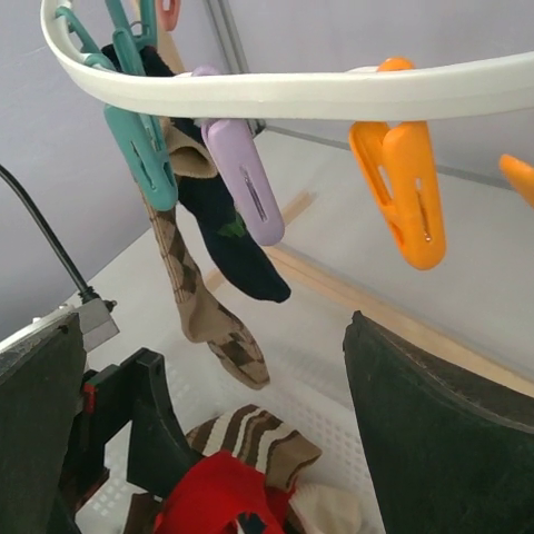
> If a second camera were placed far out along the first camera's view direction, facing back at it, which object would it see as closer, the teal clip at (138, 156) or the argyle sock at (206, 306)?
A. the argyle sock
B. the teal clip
A
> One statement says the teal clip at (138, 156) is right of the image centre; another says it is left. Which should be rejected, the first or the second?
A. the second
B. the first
B
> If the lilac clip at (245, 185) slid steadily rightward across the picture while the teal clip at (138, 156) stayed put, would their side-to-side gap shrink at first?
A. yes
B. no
B
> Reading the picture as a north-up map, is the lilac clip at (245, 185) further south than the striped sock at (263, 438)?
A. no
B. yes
A
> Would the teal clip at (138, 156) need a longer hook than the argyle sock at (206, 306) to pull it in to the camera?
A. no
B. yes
A
